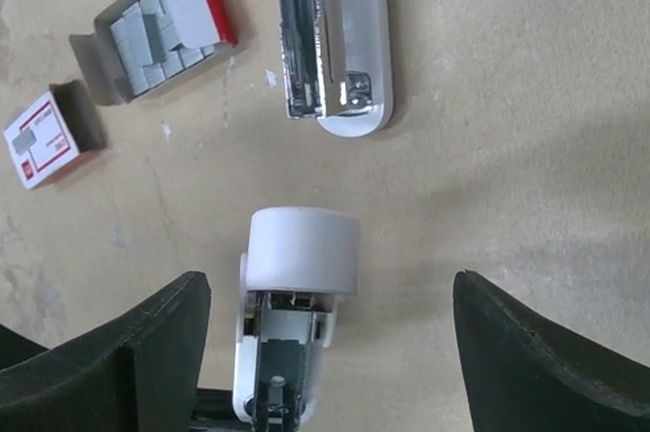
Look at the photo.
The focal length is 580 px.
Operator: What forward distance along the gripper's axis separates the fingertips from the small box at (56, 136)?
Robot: Something like 13.8 cm.
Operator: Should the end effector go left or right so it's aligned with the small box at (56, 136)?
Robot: Pretty sure it's left.
